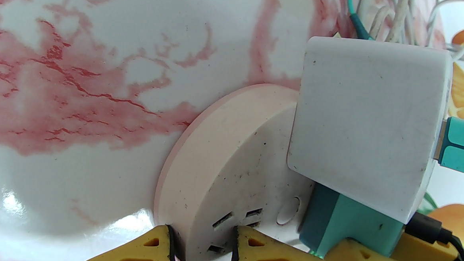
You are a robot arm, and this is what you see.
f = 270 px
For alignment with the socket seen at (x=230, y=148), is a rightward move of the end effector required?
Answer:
yes
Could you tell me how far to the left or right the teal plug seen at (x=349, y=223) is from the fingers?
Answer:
right by 64 mm
